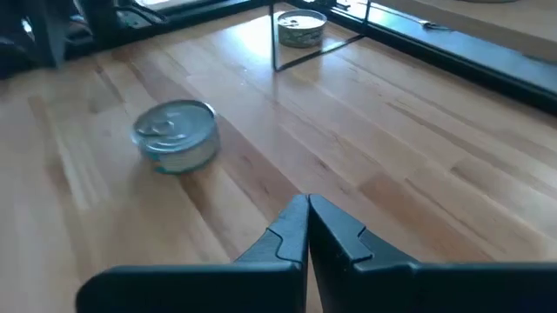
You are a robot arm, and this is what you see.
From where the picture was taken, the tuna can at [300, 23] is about 48 cm away.
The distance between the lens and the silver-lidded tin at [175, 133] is 28 cm.
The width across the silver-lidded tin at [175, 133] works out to 8 cm.
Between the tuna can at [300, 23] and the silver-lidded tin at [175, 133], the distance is 31 cm.
